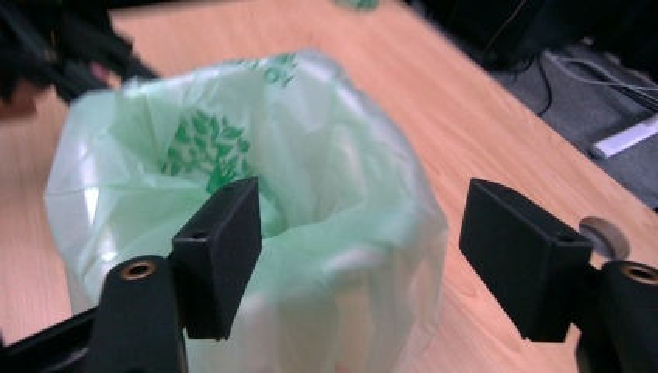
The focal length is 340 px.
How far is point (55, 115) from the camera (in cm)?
34.9
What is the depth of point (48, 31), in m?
0.201
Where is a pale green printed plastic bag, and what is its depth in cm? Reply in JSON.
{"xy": [270, 118], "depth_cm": 19.5}
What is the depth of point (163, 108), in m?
0.167
